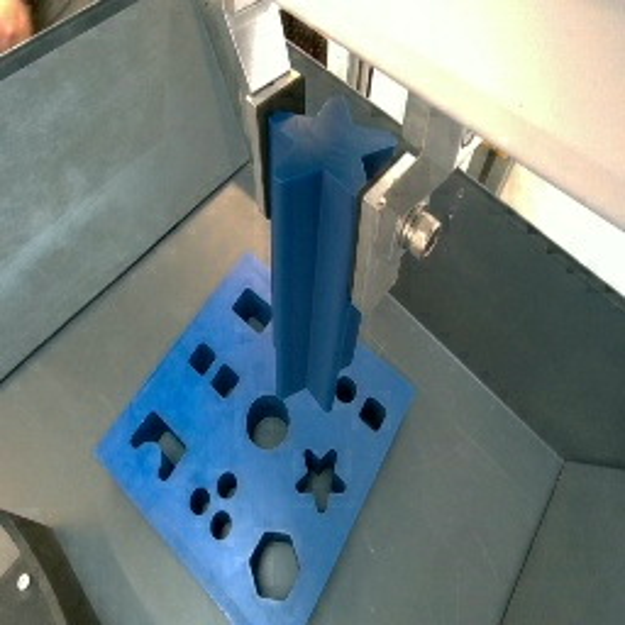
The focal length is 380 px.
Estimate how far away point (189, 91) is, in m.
0.534
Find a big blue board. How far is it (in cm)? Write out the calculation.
Pixel: (230, 474)
Edges: (157, 372), (350, 525)
Apparent size = sqrt((350 - 157)^2 + (525 - 372)^2) = 246 px
Actual size ≈ 22.4 cm
Distance = focal length * actual size / apparent size = 380 * 22.4 / 246 = 34.6 cm
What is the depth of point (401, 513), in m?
0.393
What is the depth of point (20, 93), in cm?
43.4
